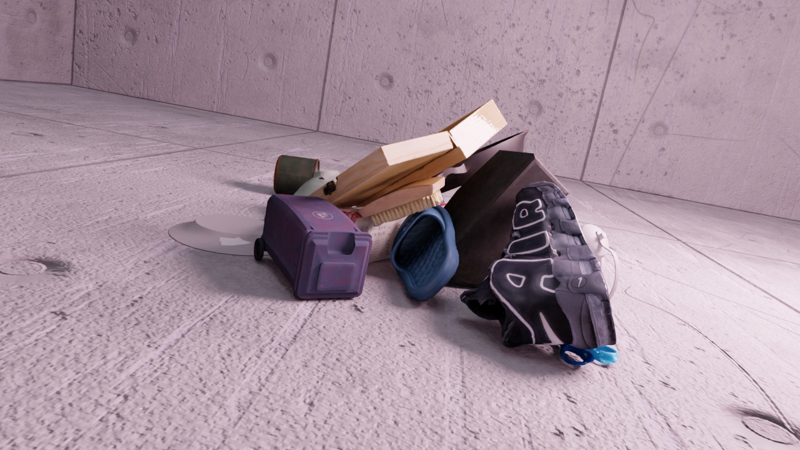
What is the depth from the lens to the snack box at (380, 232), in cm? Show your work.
Edges: (348, 215), (409, 215)
Real size across the line of sight ≈ 9.5 cm
Size in pixels = 409 − 348 = 61 px
Focal length ≈ 570 px
Distance from the camera = focal length × real size ÷ size in pixels = 570 × 9.5 ÷ 61 = 88.8 cm
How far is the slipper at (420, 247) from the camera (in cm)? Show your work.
Edges: (426, 209), (426, 301)
Real size across the line of sight ≈ 12.0 cm
Size in pixels = 301 − 209 = 92 px
Distance from the camera = focal length × real size ÷ size in pixels = 570 × 12.0 ÷ 92 = 74.3 cm
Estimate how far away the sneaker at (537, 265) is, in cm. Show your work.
Edges: (537, 182), (537, 344)
Real size across the line of sight ≈ 18.8 cm
Size in pixels = 344 − 182 = 162 px
Distance from the camera = focal length × real size ÷ size in pixels = 570 × 18.8 ÷ 162 = 66.1 cm
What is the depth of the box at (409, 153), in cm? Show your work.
Edges: (310, 196), (502, 116)
Real size across the line of sight ≈ 30.3 cm
Size in pixels = √((502 − 310)² + (196 − 116)²) = 208 px
Distance from the camera = focal length × real size ÷ size in pixels = 570 × 30.3 ÷ 208 = 83.0 cm
